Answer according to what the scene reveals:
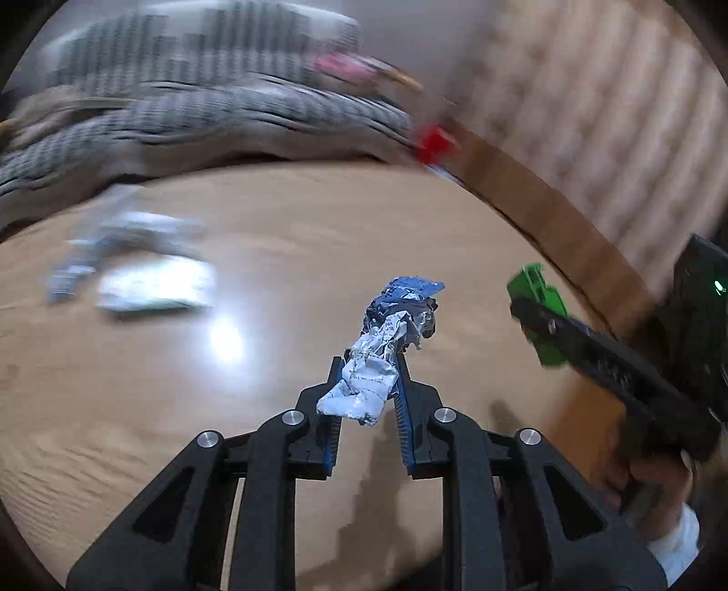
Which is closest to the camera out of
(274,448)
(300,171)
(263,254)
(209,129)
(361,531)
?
(274,448)

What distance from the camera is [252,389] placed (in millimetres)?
194

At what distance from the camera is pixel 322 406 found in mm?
79

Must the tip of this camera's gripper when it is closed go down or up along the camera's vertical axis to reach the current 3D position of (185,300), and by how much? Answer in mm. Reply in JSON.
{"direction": "up", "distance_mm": 30}

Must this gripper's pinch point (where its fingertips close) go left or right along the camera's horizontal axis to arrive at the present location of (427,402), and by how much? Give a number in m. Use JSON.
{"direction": "right", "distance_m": 0.021}

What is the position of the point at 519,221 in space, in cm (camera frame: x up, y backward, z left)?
(54.9, -180.0, -114.1)

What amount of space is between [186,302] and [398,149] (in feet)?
3.361

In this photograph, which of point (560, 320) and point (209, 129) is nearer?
point (560, 320)

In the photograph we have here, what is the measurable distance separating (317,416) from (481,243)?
17.92 inches

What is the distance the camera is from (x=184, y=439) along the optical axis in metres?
0.149

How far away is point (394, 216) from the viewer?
0.427 metres

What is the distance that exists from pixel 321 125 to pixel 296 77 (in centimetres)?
53.2

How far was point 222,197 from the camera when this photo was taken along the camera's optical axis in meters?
0.343

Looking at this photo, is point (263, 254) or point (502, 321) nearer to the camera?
point (263, 254)

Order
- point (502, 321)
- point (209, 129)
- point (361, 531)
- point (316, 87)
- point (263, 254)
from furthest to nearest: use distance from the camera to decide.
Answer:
point (316, 87), point (209, 129), point (502, 321), point (263, 254), point (361, 531)

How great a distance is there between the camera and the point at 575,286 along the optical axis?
1580mm

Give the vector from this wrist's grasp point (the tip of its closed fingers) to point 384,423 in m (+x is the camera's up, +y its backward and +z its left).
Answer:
(-0.067, -0.076, -0.015)

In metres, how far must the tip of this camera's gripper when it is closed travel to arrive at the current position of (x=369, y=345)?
0.025

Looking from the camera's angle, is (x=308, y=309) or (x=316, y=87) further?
(x=316, y=87)

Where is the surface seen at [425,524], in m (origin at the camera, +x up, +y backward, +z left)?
(-0.172, -0.154, -0.045)

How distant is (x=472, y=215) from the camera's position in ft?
1.743

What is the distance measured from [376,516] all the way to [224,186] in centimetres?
44.2

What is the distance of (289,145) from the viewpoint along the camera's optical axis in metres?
0.750

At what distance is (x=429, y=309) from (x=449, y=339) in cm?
15.9

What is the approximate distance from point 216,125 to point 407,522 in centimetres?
87.5

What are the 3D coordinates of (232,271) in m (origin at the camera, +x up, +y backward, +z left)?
(0.024, -0.264, 0.136)

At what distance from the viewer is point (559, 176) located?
55.80 inches
